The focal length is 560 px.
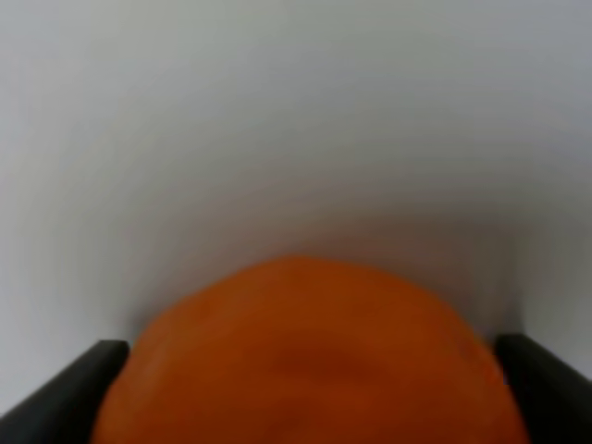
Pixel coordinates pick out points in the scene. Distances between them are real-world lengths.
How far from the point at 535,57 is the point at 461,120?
0.016 metres

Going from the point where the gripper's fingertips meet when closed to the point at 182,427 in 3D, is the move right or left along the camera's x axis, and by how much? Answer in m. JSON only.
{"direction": "left", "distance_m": 0.022}

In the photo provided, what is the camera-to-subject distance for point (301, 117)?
0.356ft

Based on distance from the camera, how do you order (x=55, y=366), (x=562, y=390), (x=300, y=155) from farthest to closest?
(x=55, y=366), (x=300, y=155), (x=562, y=390)

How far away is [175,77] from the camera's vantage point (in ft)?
0.349

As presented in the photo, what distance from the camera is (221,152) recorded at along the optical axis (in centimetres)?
11.2

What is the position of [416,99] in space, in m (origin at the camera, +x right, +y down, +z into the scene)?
(0.023, -0.024, 0.106)

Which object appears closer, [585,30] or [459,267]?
[585,30]

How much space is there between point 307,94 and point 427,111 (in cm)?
2.3

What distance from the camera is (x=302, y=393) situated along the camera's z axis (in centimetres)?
9.1

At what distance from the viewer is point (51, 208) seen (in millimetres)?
120

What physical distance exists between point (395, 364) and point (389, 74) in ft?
0.172

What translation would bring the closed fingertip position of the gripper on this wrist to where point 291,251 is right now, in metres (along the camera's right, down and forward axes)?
(-0.005, -0.025, 0.002)

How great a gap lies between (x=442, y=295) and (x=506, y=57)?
0.167ft

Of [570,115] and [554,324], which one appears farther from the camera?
[554,324]

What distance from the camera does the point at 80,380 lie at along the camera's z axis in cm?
9.8

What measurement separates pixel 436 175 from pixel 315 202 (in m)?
0.025

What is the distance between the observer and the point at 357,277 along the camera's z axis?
106 millimetres

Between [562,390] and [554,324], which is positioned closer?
[562,390]

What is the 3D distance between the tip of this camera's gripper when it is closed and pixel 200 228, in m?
0.039

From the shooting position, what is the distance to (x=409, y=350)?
0.096 meters

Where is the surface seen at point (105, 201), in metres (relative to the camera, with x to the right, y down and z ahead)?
(-0.040, -0.005, 0.119)

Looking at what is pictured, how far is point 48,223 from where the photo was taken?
0.122 metres

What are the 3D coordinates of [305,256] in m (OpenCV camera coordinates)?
(0.002, 0.007, 0.121)

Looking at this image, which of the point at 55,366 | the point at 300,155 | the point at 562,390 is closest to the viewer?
the point at 562,390
